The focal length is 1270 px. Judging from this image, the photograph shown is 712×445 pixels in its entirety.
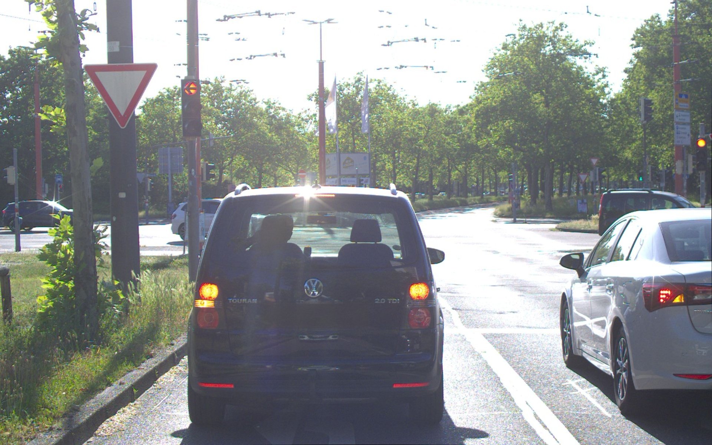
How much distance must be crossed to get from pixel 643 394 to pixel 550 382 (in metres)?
2.06

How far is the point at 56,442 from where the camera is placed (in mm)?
7366

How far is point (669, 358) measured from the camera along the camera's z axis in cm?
827

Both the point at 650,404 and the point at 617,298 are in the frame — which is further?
the point at 617,298

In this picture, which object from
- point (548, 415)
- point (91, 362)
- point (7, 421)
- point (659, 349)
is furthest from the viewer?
point (91, 362)

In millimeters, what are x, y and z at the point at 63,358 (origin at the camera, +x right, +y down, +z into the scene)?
(-2254, 1083, 9884)

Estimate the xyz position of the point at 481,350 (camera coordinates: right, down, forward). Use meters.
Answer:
(1.31, 1.36, 13.08)

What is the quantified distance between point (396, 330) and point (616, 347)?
8.03ft

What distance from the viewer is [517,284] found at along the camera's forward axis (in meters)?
24.2

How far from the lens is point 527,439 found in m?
8.19

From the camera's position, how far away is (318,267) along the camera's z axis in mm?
9969

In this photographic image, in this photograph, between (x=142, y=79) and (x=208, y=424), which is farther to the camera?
(x=142, y=79)

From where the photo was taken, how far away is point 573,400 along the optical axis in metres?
9.80

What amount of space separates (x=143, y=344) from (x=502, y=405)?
4005 millimetres

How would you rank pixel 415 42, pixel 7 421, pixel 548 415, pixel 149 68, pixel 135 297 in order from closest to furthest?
1. pixel 7 421
2. pixel 548 415
3. pixel 135 297
4. pixel 149 68
5. pixel 415 42

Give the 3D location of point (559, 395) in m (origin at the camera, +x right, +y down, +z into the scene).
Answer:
(1.63, 1.40, 10.06)

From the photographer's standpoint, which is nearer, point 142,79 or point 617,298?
point 617,298

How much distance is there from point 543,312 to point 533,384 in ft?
24.1

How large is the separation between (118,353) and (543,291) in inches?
472

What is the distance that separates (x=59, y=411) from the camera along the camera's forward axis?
833cm

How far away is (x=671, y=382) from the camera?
8.28 m

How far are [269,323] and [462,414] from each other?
1.88m

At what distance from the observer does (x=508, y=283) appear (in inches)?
963
